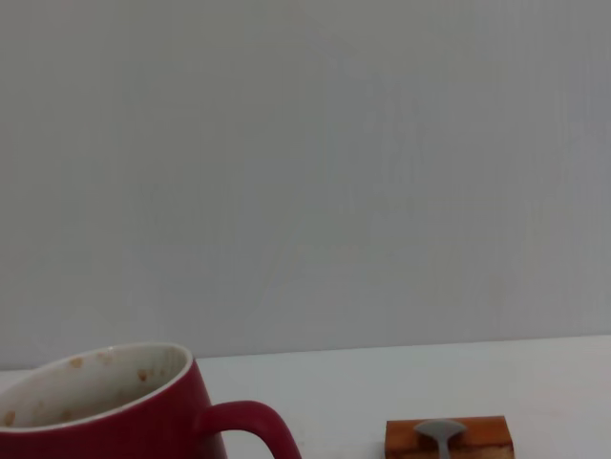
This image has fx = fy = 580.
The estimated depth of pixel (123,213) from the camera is 0.46 m.
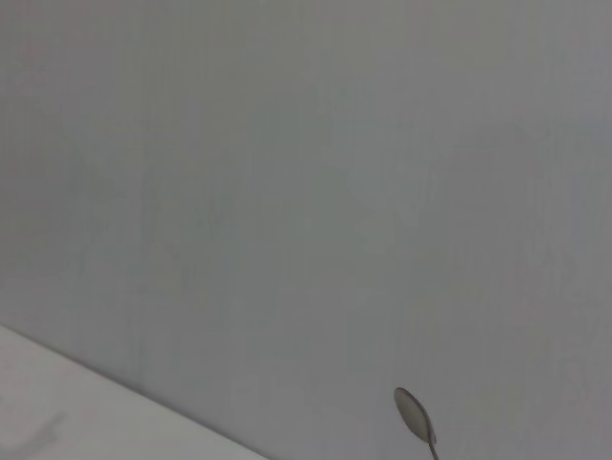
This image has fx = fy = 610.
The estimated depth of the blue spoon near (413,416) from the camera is 0.46 m.
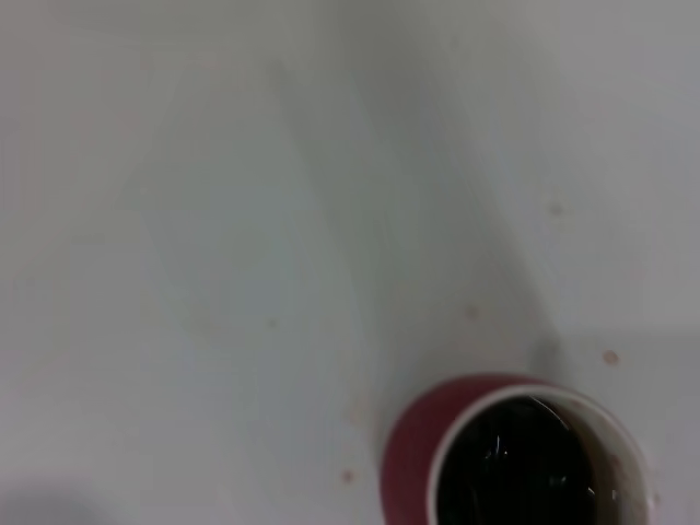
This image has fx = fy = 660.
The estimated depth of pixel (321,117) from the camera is 0.33 m.
